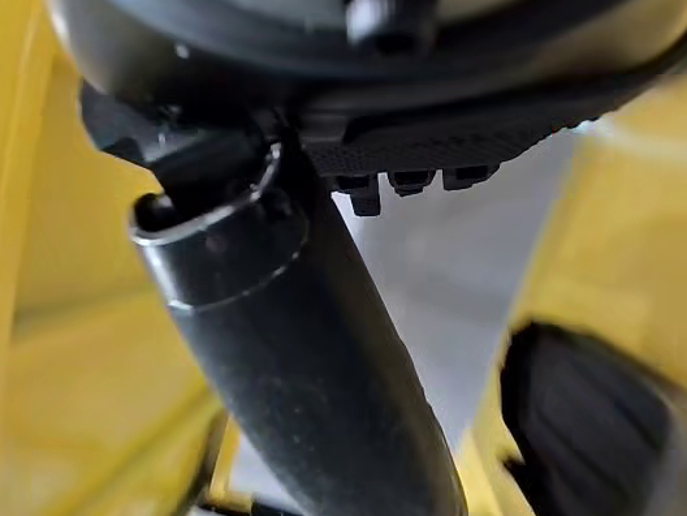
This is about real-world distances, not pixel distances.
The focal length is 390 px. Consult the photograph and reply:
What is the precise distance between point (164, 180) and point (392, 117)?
0.122 ft

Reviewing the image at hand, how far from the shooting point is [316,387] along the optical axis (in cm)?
6.9

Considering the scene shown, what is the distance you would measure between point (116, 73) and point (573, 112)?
0.222 ft

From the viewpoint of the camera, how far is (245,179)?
0.06 metres

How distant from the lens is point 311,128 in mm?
66

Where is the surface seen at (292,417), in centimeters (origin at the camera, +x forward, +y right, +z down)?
(7.1, -0.9, 2.9)

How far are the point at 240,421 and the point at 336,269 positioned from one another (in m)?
0.04

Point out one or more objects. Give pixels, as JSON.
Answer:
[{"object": "black tray", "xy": [612, 459]}]

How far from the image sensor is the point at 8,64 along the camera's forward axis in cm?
16.9

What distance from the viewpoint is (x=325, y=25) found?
47 millimetres

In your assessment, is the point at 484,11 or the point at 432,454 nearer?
the point at 484,11

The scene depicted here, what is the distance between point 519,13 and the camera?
47 mm

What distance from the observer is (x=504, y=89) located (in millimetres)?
57

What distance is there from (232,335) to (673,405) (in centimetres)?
28.9

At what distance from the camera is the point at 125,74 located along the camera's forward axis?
0.182 feet

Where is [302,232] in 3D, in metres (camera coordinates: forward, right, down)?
(0.062, -0.006, -0.004)

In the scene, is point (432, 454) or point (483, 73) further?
point (432, 454)
